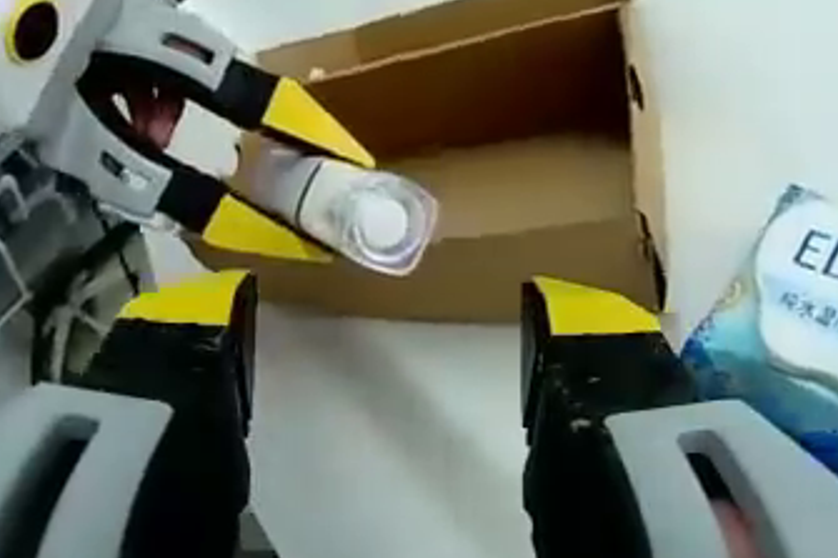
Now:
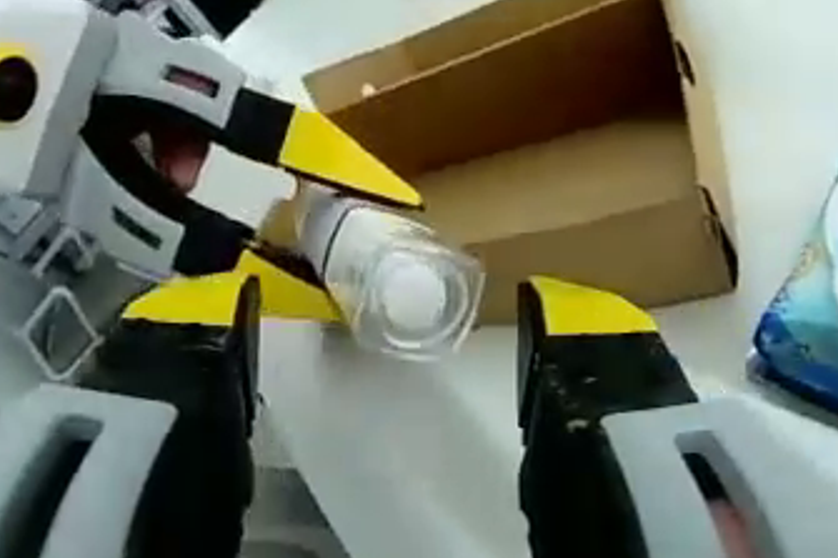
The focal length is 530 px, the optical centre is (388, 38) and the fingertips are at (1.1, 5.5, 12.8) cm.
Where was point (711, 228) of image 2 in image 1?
[644, 252]
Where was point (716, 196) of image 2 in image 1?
[652, 220]
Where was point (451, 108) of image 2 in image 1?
[395, 102]
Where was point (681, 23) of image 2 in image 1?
[636, 46]
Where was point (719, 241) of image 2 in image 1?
[650, 264]
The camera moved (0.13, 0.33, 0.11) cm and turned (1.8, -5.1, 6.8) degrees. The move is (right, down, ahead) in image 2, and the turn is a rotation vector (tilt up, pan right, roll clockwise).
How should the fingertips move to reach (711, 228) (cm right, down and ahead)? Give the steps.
Match in image 1: (644, 252)
Lens distortion: too large to triangulate
Estimated depth ≈ 17.4 cm
Right of the camera ≈ 13.0 cm
Down from the camera ≈ 7.6 cm
From the fingertips = (right, down, depth) - fingertips = (13.0, 7.6, 17.4) - (1.1, 5.5, 12.8) = (11.9, 2.1, 4.6) cm
Between the fingers? no
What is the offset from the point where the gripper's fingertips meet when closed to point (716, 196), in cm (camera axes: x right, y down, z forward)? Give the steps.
Match in image 1: (652, 220)
Lens distortion: too large to triangulate
Estimated depth ≈ 18.2 cm
Right of the camera ≈ 13.6 cm
Down from the camera ≈ 6.5 cm
From the fingertips = (right, down, depth) - fingertips = (13.6, 6.5, 18.2) - (1.1, 5.5, 12.8) = (12.5, 1.0, 5.4) cm
Between the fingers? no
